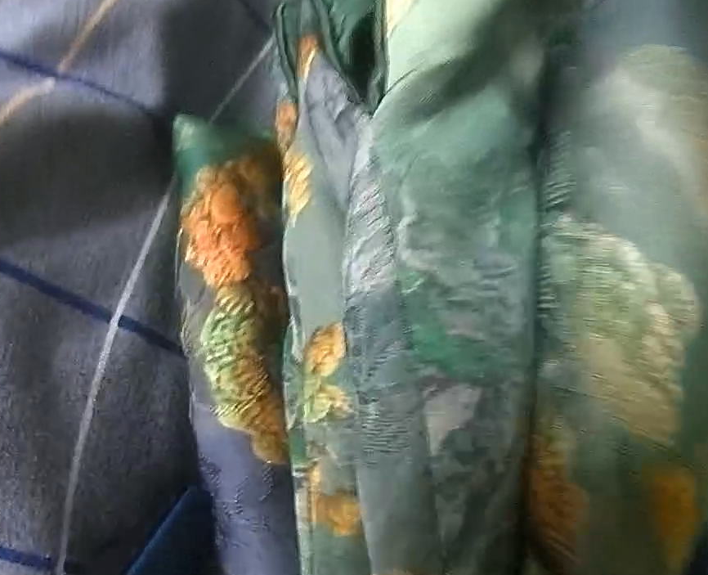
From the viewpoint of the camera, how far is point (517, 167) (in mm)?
69

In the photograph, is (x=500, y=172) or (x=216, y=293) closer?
(x=500, y=172)

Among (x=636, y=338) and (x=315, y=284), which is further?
(x=315, y=284)

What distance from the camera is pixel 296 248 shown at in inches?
3.35

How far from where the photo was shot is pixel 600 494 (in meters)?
0.057

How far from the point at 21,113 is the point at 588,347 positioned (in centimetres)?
11.5

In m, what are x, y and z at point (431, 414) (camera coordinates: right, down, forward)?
(0.010, 0.016, 0.063)

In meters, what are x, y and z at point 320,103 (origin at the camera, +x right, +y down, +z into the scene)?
(-0.007, -0.034, 0.090)

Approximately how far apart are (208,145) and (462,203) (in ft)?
0.191

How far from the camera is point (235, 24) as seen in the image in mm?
130

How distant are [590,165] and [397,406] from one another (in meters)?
0.042

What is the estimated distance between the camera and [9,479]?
0.070 meters

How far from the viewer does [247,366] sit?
0.088 m

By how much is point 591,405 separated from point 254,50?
126mm

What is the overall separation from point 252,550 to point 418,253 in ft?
0.206

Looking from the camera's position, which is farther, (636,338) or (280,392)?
(280,392)

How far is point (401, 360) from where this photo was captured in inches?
2.57

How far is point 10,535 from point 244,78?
0.119 m

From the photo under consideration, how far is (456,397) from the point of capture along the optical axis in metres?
0.063

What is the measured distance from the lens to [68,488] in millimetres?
76

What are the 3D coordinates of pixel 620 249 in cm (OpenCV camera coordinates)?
(3.4, -0.6, 5.9)
